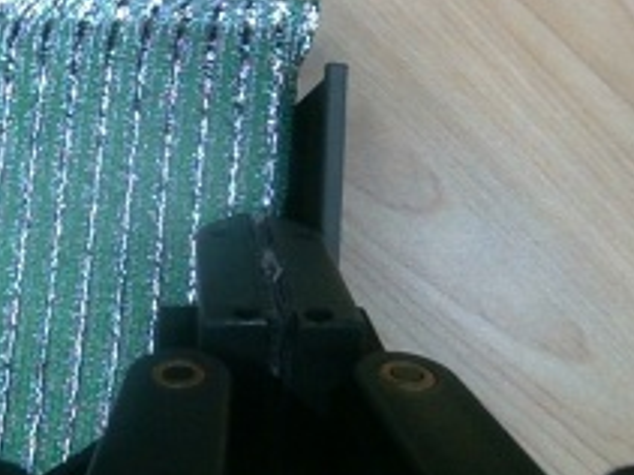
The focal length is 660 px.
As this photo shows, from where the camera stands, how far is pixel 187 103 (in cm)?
11.5

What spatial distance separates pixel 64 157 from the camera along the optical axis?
109 mm

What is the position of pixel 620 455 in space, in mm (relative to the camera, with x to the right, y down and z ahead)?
(70, 52, 170)

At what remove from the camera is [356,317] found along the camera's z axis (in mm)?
83

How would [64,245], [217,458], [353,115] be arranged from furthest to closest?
1. [353,115]
2. [64,245]
3. [217,458]

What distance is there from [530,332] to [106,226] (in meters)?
0.104

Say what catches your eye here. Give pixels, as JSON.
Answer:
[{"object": "thin upright wall", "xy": [329, 139]}]

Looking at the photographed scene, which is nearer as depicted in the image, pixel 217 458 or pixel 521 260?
pixel 217 458

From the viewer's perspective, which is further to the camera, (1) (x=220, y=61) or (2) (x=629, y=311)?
(2) (x=629, y=311)

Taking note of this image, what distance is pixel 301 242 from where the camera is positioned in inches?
4.07

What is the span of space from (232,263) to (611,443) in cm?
11.9

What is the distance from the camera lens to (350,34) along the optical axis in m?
0.154

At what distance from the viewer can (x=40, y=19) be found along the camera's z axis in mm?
107

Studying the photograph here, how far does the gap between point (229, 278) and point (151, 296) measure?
0.091 feet

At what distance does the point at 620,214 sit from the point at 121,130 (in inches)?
4.80

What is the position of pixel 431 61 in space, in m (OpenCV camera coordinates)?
(0.025, -0.041, 0.159)

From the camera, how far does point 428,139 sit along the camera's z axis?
0.159 metres

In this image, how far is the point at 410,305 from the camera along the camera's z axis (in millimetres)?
156
